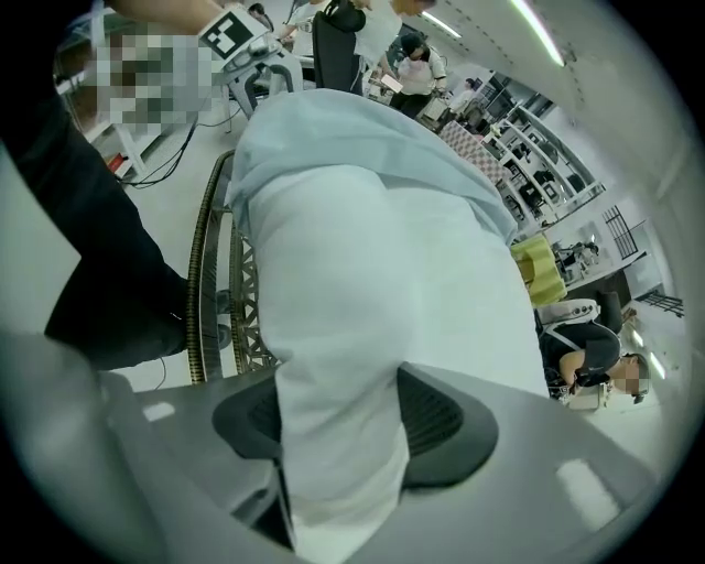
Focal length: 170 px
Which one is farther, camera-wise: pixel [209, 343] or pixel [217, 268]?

pixel [217, 268]

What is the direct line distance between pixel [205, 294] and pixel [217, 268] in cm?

5.1

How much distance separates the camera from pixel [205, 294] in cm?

17.4

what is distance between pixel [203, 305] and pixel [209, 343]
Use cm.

4.7

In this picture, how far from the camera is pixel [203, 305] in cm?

16.6

